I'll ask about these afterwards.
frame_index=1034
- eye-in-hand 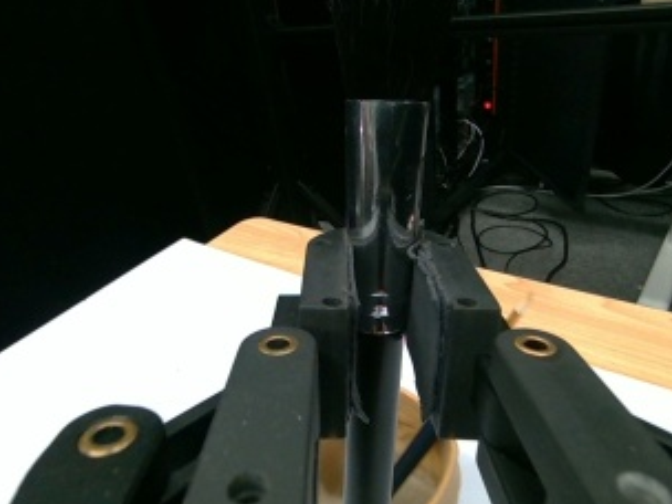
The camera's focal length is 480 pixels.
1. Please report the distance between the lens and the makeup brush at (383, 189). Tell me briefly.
Roughly 0.077 meters.
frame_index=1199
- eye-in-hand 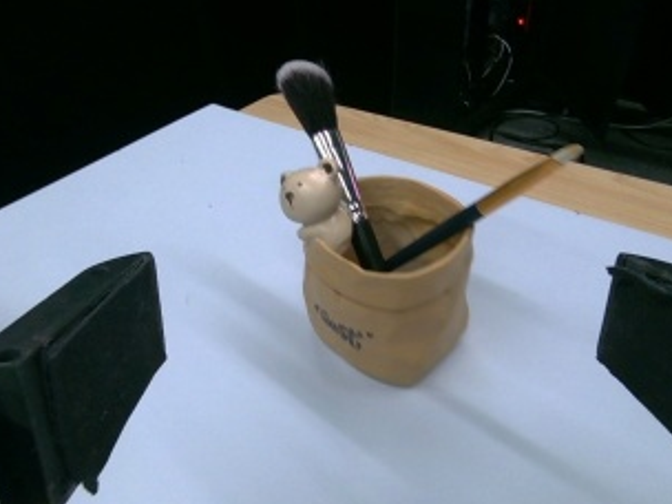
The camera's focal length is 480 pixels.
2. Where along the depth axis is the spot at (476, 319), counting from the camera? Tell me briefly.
Depth: 0.262 meters.
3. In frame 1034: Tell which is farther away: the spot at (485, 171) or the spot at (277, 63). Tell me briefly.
The spot at (485, 171), by depth.
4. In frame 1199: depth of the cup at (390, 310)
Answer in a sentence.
The cup at (390, 310) sits about 0.197 meters away.
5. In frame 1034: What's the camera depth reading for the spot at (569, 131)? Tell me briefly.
1.434 meters from the camera.
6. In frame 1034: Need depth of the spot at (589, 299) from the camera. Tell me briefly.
Roughly 0.373 meters from the viewpoint.
